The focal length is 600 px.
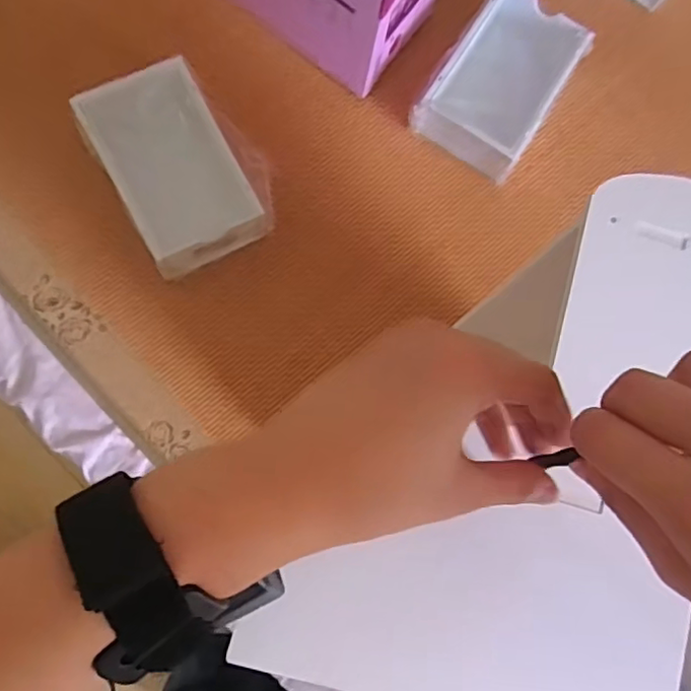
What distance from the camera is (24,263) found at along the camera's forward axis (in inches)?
24.73

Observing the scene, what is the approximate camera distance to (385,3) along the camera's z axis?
573mm

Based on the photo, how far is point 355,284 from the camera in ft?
2.246

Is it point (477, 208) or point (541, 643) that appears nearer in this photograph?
point (541, 643)

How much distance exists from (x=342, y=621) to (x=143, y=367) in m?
0.413

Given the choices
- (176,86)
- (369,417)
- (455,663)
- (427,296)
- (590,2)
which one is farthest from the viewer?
(590,2)

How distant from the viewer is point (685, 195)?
12.98 inches

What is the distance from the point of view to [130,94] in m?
0.617

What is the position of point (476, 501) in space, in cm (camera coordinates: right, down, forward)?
(4.5, 5.4, 20.5)

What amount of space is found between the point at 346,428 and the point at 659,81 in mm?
757

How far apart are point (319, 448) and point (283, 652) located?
0.435ft

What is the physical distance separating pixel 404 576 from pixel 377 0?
50.6cm

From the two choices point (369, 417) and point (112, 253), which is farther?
point (112, 253)

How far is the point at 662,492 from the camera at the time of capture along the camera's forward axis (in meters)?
0.155

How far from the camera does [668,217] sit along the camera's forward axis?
325 mm

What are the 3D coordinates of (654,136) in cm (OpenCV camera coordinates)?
(37.1, -24.9, 73.7)

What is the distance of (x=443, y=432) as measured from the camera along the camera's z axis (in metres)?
0.195

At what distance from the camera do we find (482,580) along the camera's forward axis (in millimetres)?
291

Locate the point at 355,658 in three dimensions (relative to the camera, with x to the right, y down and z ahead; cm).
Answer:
(0.5, 14.6, 27.3)

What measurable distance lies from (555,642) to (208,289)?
49.1 cm

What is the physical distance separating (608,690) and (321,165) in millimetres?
575

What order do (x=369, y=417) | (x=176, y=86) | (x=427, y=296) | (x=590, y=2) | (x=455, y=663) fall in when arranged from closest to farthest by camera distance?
(x=369, y=417) < (x=455, y=663) < (x=176, y=86) < (x=427, y=296) < (x=590, y=2)
